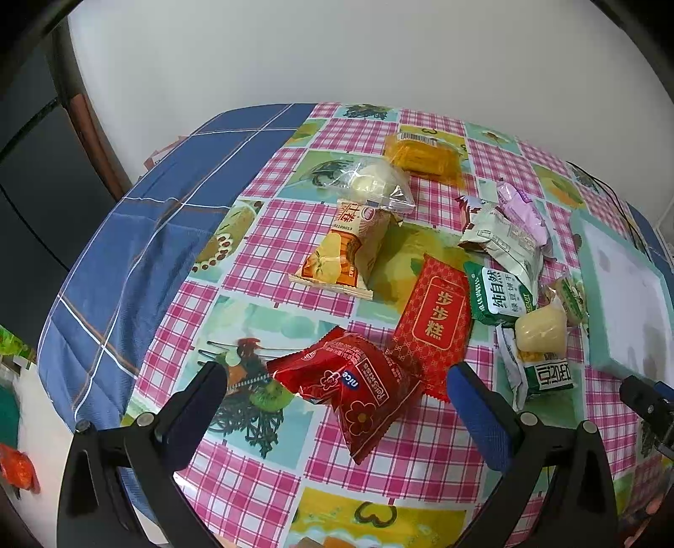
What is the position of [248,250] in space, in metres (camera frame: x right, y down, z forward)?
(-0.087, -0.039, 0.245)

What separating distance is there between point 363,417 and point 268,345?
0.324 ft

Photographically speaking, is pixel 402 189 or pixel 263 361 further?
pixel 402 189

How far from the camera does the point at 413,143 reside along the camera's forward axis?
0.861ft

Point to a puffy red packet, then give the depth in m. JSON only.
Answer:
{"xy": [358, 387], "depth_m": 0.130}

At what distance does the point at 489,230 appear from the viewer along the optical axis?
18.5 centimetres

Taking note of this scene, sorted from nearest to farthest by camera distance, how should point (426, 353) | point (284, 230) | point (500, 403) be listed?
point (500, 403) → point (426, 353) → point (284, 230)

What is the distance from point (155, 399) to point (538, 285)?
0.348m

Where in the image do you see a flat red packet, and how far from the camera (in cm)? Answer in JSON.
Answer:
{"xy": [436, 320], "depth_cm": 18.5}

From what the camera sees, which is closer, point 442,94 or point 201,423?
point 201,423

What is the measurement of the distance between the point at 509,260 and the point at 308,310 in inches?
6.74

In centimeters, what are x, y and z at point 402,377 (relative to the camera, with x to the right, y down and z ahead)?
(4.1, 5.4, 14.8)

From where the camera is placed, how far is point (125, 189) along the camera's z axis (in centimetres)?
97.1

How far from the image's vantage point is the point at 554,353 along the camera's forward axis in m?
0.145

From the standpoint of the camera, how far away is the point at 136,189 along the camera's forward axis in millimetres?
345

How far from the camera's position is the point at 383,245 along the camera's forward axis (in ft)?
0.787

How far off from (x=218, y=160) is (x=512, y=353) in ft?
1.501

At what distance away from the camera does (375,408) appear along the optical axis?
130 mm

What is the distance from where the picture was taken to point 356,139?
35.0cm
